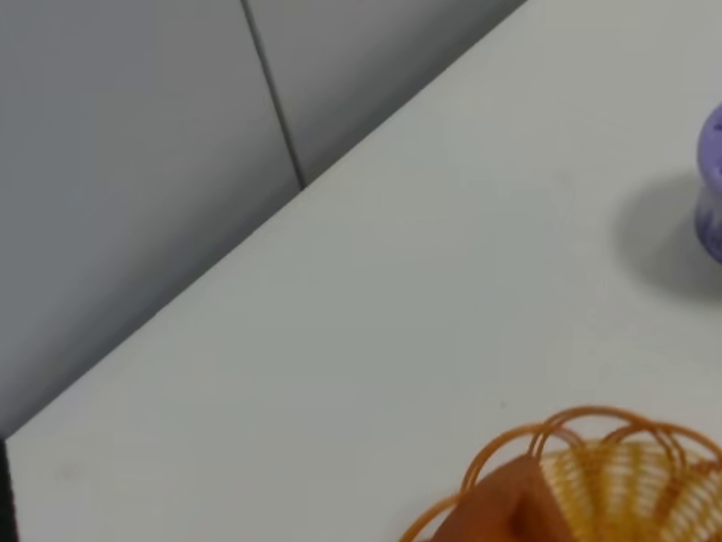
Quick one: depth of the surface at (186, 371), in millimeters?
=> 431 mm.
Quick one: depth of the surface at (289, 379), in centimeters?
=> 42.2 cm.
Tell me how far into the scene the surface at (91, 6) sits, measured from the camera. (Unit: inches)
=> 14.9 in.
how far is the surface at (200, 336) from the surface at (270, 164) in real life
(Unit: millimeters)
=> 119 mm.
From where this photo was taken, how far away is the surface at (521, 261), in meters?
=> 0.441 m.
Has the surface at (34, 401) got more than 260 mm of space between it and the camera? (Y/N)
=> Y.
